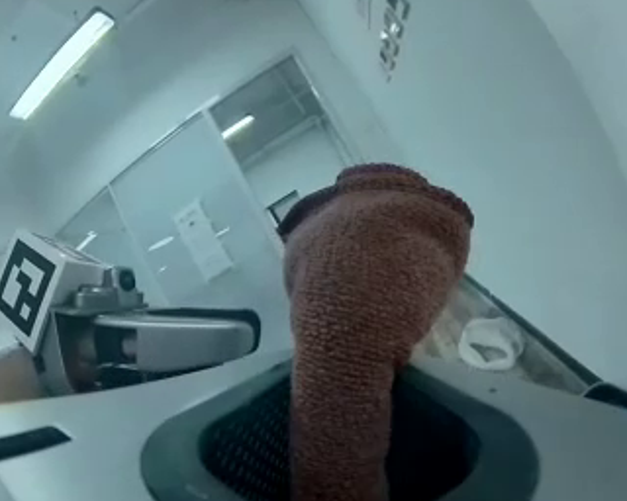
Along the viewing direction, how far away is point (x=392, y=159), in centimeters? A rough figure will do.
211cm or so.

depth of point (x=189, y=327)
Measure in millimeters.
The camera is 168mm from point (x=189, y=327).

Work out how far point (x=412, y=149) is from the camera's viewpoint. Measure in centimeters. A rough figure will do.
Approximately 155cm.

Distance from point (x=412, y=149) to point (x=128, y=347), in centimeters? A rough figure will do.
Just about 166cm.

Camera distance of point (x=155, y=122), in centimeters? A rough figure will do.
235cm, roughly.

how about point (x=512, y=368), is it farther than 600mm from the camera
yes

